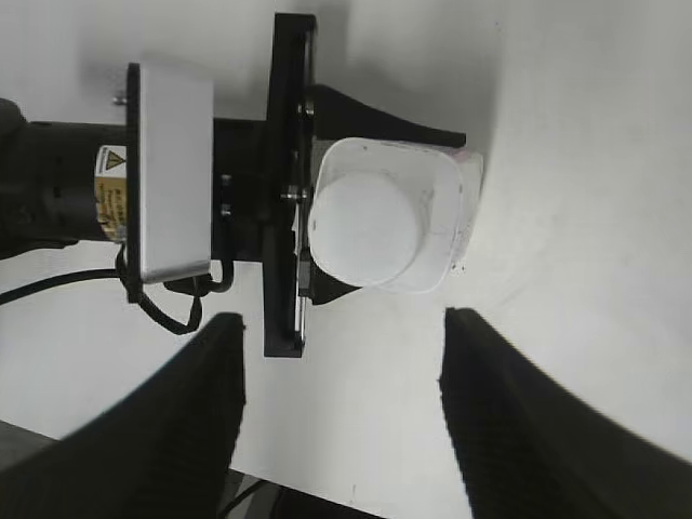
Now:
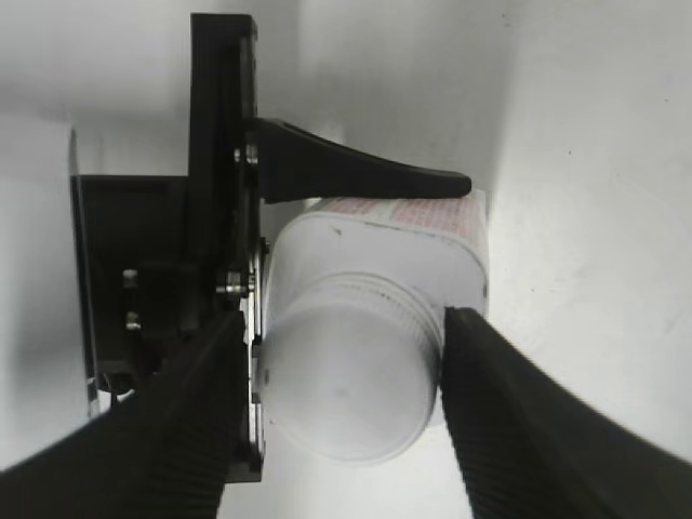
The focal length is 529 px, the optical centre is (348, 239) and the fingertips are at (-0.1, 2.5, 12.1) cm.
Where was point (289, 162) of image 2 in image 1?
[335, 111]
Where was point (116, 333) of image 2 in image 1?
[216, 217]
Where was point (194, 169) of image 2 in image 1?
[270, 116]
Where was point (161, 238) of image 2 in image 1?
[248, 157]
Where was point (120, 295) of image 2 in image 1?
[222, 189]
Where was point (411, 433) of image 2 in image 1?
[402, 262]
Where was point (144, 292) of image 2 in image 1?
[235, 188]
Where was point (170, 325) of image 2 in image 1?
[251, 215]
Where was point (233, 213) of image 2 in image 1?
[293, 152]
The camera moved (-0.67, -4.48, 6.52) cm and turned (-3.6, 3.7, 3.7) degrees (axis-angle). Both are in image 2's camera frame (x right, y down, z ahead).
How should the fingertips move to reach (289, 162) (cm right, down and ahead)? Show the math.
In image 1: (335, 111)
Lens distortion: small
Corrected for the turn = (335, 111) rotated by (3.6, -3.7, -3.7) degrees = (291, 77)
Disparity in y = 77 - 162 = -85 px
Pixels from centre = 77 - 239 = -162 px
Depth = (focal length × move down - pixels from centre × move ahead) / disparity = (529 × (-4.48) - (-162) × 6.52) / (-85) = (-2369.92 - (-1056.24)) / (-85) = -1313.68 / (-85) = 15.5 cm
Right of the camera = (x - centre x) × depth / focal length = (289 - 348) × 15.5 / 529 = -1.7 cm
Down from the camera = (y - centre y) × depth / focal length = (162 - 239) × 15.5 / 529 = -2.3 cm
From the fingertips = (right, down, depth) - fingertips = (-1.7, -2.3, 15.5) - (-0.1, 2.5, 12.1) = (-1.6, -4.8, 3.4) cm
Would the fingertips close on that exact spot? no
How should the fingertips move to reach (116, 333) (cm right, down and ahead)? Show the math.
In image 1: (216, 217)
Lens distortion: small
Corrected for the turn = (216, 217) rotated by (3.6, -3.7, -3.7) degrees = (176, 193)
Disparity in y = 193 - 333 = -140 px
Pixels from centre = 193 - 239 = -46 px
Depth = (focal length × move down - pixels from centre × move ahead) / disparity = (529 × (-4.48) - (-46) × 6.52) / (-140) = (-2369.92 - (-299.92)) / (-140) = -2070 / (-140) = 14.8 cm
Right of the camera = (x - centre x) × depth / focal length = (116 - 348) × 14.8 / 529 = -6.5 cm
Down from the camera = (y - centre y) × depth / focal length = (333 - 239) × 14.8 / 529 = 2.6 cm
From the fingertips = (right, down, depth) - fingertips = (-6.5, 2.6, 14.8) - (-0.1, 2.5, 12.1) = (-6.4, 0.1, 2.7) cm
Would the fingertips close on that exact spot? no
